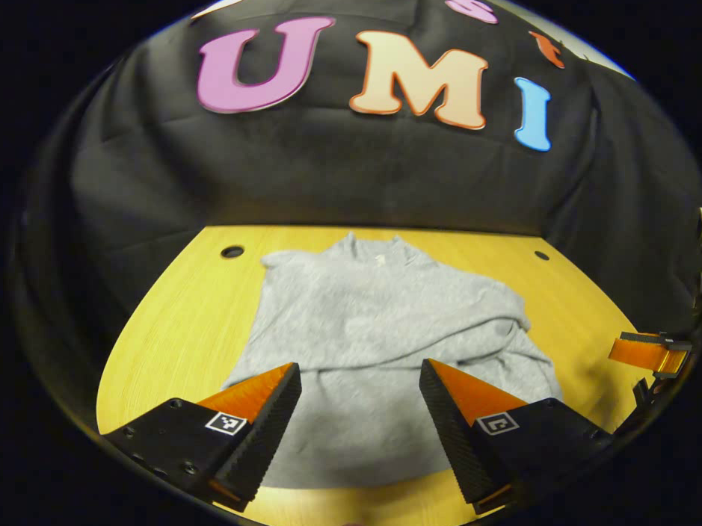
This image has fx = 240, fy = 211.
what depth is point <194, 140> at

14.7 inches.

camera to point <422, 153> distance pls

18.4 inches.

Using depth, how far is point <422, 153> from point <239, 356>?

21.6 inches.

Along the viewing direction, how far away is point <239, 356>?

10.0 inches.

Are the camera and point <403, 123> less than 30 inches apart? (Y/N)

Y.

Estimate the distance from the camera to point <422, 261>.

16.5 inches.

